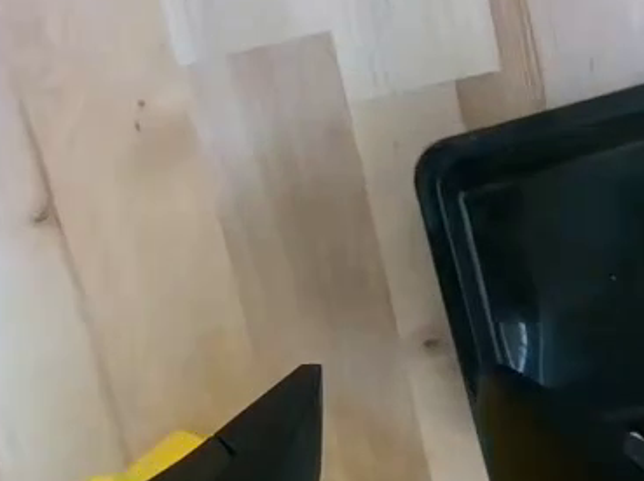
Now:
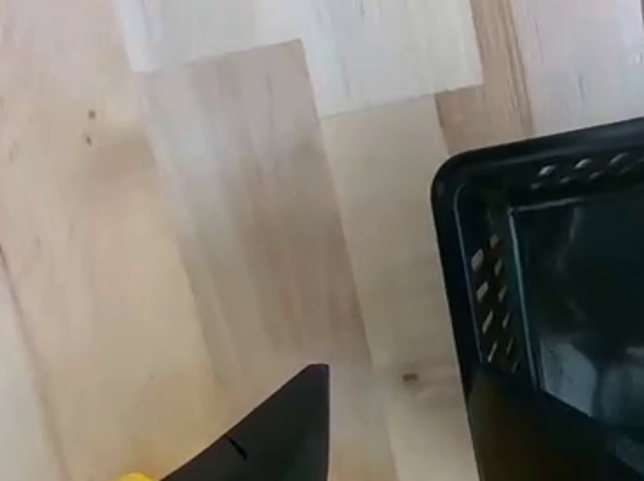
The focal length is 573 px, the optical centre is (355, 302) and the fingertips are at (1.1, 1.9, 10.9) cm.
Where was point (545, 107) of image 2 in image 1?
[558, 88]
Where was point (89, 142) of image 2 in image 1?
[139, 128]
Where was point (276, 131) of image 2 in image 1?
[308, 115]
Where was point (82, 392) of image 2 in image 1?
[134, 358]
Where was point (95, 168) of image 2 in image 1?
[144, 152]
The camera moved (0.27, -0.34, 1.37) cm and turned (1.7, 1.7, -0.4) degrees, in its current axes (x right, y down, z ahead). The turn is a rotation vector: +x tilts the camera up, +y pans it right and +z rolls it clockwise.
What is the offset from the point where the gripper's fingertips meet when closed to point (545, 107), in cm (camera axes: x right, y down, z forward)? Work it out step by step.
Match in image 1: (558, 88)
Lens distortion: small
Corrected for the turn = (558, 88) rotated by (-1.7, -1.7, 0.4) degrees = (538, 111)
Disparity in x = 538 − 545 = -7 px, too small to triangulate
Estimated depth ≈ 14.6 cm
Right of the camera = (x − centre x) × depth ÷ focal length = (545 − 355) × 14.6 ÷ 573 = 4.8 cm
Down from the camera = (y − centre y) × depth ÷ focal length = (107 − 302) × 14.6 ÷ 573 = -5.0 cm
From the fingertips = (right, down, depth) − fingertips = (4.8, -5.0, 14.6) − (1.1, 1.9, 10.9) = (3.7, -6.9, 3.7) cm
Would the fingertips close on that exact spot? no
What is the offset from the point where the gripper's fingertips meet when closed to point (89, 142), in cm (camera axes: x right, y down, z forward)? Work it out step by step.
Match in image 1: (139, 128)
Lens distortion: small
Corrected for the turn = (139, 128) rotated by (-1.7, -1.7, 0.4) degrees = (122, 143)
Disparity in x = 122 − 89 = 33 px
Pixels from centre = 122 − 355 = -233 px
Depth = (focal length × move right − pixels from centre × move ahead) ÷ disparity = (573 × 0.27 − (-233) × 1.37) ÷ 33 = (154.71 − (-319.21)) ÷ 33 = 473.92 ÷ 33 = 14.4 cm
Right of the camera = (x − centre x) × depth ÷ focal length = (89 − 355) × 14.4 ÷ 573 = -6.7 cm
Down from the camera = (y − centre y) × depth ÷ focal length = (142 − 302) × 14.4 ÷ 573 = -4.0 cm
From the fingertips = (right, down, depth) − fingertips = (-6.7, -4.0, 14.4) − (1.1, 1.9, 10.9) = (-7.8, -5.9, 3.5) cm
Would the fingertips close on that exact spot? no
